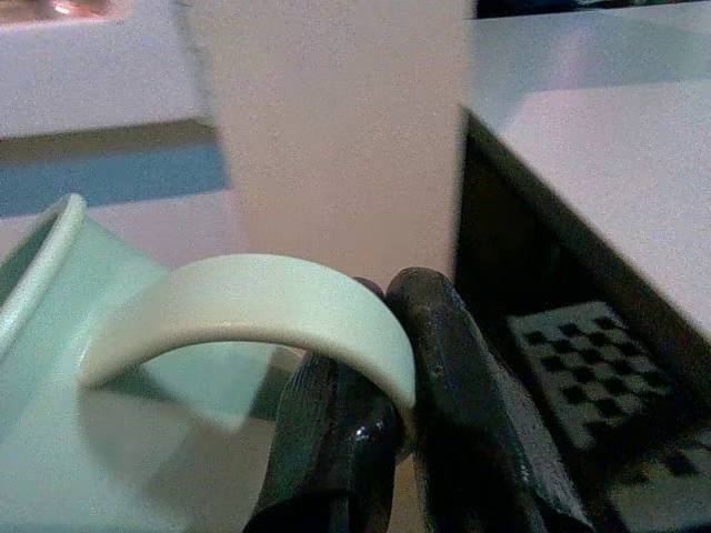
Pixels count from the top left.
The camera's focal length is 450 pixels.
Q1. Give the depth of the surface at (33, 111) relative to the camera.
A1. The distance from the camera to the surface at (33, 111) is 17.0 cm.

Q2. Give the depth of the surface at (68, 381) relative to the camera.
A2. The distance from the camera to the surface at (68, 381) is 7.0 cm.

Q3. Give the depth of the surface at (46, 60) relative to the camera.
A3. The distance from the camera to the surface at (46, 60) is 16.1 cm.

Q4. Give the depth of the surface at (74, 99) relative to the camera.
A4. The distance from the camera to the surface at (74, 99) is 16.9 cm.

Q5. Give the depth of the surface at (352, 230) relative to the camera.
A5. The distance from the camera to the surface at (352, 230) is 21.8 cm.

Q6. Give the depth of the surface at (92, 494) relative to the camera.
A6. The distance from the camera to the surface at (92, 494) is 7.1 cm.

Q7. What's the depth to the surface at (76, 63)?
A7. From where the picture was taken, the surface at (76, 63) is about 16.3 cm away.

